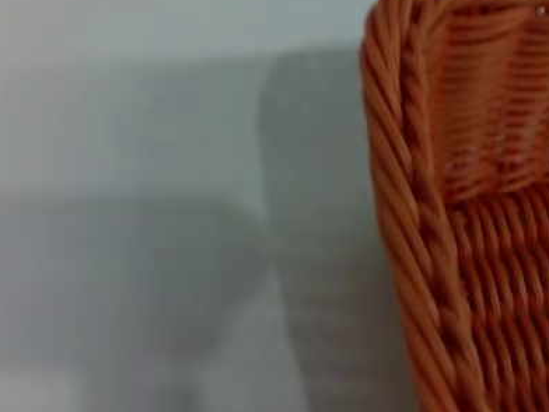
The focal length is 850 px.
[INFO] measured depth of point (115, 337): 33.5 cm
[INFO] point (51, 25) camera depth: 38.5 cm
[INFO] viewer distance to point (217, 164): 37.2 cm
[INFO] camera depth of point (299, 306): 35.3 cm
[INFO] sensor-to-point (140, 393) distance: 32.8 cm
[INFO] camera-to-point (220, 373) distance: 33.6 cm
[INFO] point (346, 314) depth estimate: 35.5 cm
